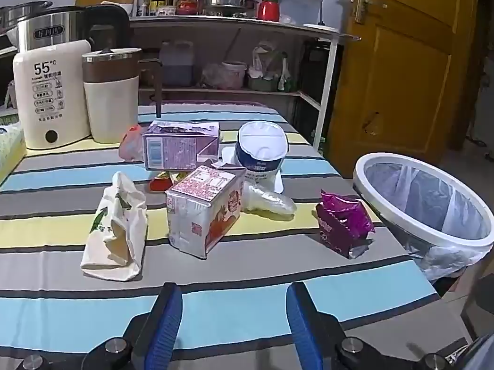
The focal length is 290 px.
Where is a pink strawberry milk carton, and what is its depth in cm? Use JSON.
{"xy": [204, 209], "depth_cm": 19.7}
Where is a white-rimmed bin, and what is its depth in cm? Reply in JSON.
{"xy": [426, 205], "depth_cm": 45.0}
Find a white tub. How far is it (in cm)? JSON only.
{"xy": [262, 150], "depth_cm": 25.6}
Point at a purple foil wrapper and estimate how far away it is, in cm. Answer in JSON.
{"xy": [343, 221], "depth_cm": 22.8}
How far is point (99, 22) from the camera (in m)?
0.348
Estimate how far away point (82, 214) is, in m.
0.256
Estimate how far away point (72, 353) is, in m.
0.143
